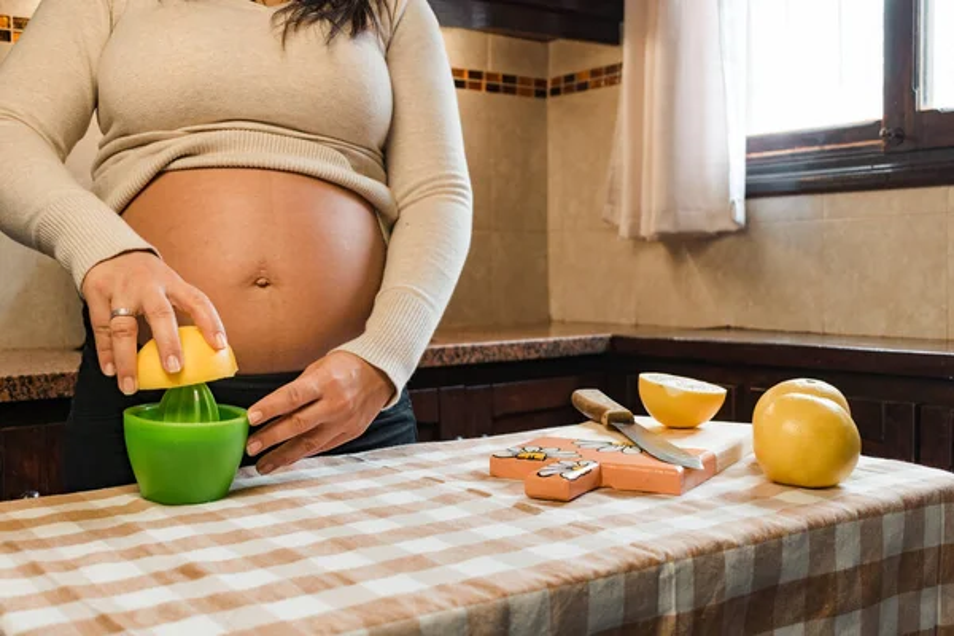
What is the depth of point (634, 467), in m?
0.891
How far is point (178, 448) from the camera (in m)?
0.813
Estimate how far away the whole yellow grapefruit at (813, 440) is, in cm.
85.4
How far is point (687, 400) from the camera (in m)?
1.028
